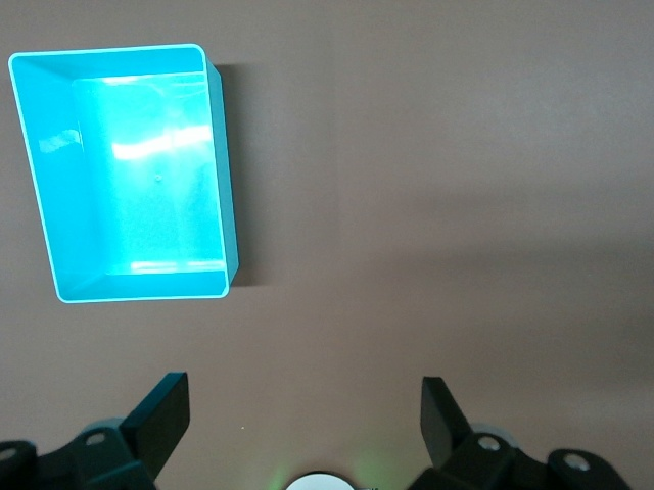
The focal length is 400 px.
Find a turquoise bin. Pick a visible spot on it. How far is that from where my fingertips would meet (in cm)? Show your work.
Where the fingertips would meet: at (305, 398), depth ≈ 16.4 cm
Turquoise bin: at (124, 123), depth ≈ 58.6 cm
Ahead = object depth − fingertip depth = 58.6 − 16.4 = 42.2 cm
Right of the fingertips ≈ -29.7 cm
Down from the fingertips ≈ -25.1 cm
Total distance = √(ahead² + right² + down²) = √(42.2² + (-29.7)² + (-25.1)²) = 57.4 cm
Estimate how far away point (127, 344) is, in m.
0.666
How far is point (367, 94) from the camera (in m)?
0.575
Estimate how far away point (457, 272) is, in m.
0.633
